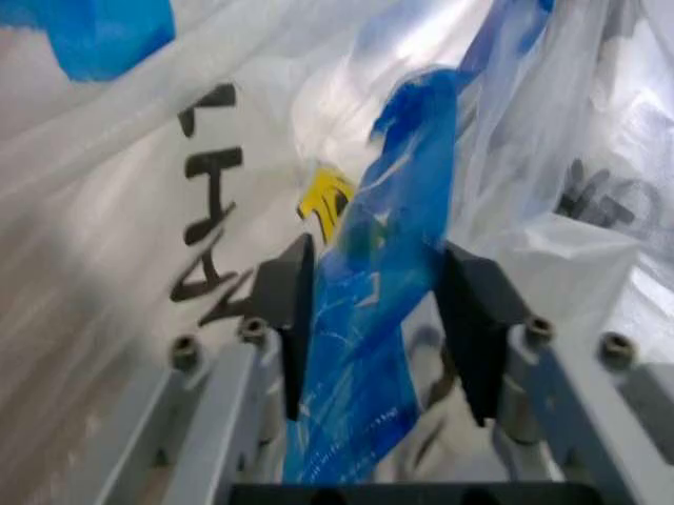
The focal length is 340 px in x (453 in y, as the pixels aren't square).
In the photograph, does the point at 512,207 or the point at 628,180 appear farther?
the point at 512,207

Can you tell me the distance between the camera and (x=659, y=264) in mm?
192

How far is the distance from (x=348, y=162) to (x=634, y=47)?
0.197 metres

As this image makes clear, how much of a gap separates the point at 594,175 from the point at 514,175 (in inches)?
1.88

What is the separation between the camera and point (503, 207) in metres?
0.251

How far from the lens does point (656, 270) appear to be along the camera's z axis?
193 mm

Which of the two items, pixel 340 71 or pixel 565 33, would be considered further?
pixel 340 71

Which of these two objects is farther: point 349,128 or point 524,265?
point 349,128

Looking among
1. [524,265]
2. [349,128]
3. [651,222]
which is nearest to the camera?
[651,222]

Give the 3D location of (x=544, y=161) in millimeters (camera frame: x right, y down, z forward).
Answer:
(150, -50, 237)

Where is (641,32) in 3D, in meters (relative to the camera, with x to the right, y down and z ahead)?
(0.195, -0.105, 0.211)

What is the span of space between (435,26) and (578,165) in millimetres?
129

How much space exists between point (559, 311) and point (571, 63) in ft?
0.420

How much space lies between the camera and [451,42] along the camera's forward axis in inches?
10.23

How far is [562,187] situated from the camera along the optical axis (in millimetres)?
228

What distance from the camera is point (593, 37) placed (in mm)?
224

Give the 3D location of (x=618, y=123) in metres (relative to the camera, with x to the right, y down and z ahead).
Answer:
(0.181, -0.062, 0.212)

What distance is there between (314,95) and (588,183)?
0.216 m

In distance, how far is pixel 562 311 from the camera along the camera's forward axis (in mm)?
218

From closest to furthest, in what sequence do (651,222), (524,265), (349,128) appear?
(651,222)
(524,265)
(349,128)

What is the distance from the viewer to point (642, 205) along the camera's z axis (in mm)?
200

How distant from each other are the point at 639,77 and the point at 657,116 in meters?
0.022

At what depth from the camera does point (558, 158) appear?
0.232 m
